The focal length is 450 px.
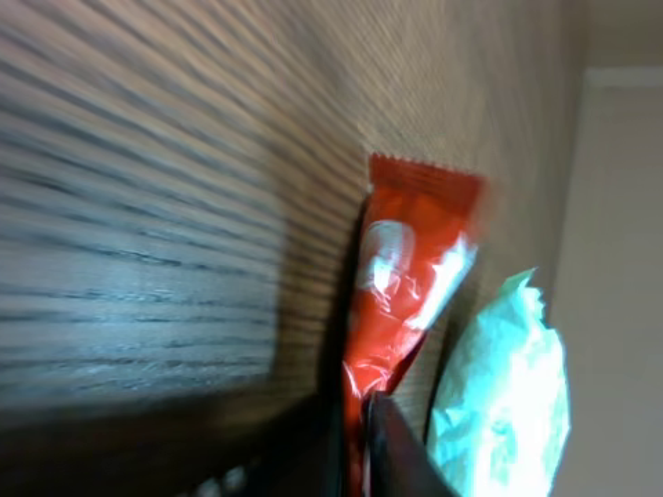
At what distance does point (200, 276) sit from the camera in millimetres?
65

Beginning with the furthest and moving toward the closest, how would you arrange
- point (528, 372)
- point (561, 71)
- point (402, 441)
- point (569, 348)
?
point (569, 348), point (561, 71), point (528, 372), point (402, 441)

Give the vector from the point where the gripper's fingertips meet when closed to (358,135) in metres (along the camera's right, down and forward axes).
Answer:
(0.001, -0.059, 0.002)

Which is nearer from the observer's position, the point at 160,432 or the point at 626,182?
the point at 160,432

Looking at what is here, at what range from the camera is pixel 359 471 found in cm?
8.2

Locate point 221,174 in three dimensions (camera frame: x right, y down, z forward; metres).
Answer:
(-0.016, -0.011, 0.065)

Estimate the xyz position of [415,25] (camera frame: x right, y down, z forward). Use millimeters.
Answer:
(22, -58, 114)

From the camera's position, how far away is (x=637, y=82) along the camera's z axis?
1.912 feet

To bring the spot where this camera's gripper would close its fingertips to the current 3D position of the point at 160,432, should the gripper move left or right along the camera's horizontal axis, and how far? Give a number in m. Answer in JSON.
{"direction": "left", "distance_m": 0.028}

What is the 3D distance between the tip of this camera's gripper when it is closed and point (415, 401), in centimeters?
6.0

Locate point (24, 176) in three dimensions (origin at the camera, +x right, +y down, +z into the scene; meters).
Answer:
(-0.030, -0.007, 0.044)

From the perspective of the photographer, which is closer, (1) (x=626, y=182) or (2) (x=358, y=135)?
(2) (x=358, y=135)

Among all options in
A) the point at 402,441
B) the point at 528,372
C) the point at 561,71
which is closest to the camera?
the point at 402,441

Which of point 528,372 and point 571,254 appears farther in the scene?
point 571,254

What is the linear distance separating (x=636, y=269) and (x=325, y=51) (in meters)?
0.607

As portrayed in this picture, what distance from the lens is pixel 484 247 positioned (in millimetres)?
205

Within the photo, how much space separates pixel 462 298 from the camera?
182mm

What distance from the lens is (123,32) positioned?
0.051 meters

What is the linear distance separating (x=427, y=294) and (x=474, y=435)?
8.2 cm

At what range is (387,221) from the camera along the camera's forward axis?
9.0 centimetres

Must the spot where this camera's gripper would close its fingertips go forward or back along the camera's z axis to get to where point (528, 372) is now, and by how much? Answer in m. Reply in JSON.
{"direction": "forward", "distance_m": 0.058}

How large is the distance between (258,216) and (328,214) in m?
0.021

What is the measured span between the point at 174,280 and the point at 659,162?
2.225ft

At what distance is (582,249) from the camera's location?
0.575 m

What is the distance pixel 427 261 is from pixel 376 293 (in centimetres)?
1.2

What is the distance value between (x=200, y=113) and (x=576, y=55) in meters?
0.523

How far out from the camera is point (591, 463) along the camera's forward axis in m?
0.530
